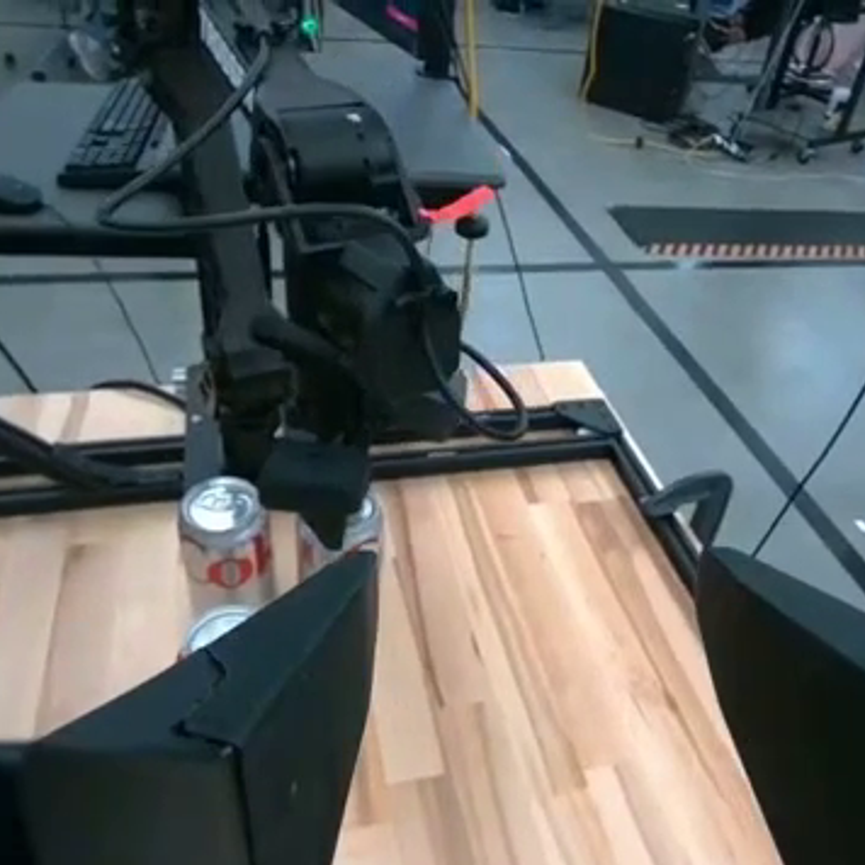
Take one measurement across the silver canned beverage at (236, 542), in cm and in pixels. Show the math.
Physical size ≈ 6.0 cm
Edges: (181, 550), (267, 539)
Size in pixels = √((267 − 181)² + (550 − 539)²) = 87 px
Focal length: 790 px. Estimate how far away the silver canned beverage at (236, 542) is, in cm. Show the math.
Depth = focal length × physical size / size in pixels = 790 × 6.0 / 87 = 54.5 cm
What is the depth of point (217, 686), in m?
0.067
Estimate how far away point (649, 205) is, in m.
3.717
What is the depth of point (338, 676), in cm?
8.5
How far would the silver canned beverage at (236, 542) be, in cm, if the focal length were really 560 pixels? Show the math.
Depth = focal length × physical size / size in pixels = 560 × 6.0 / 87 = 38.6 cm
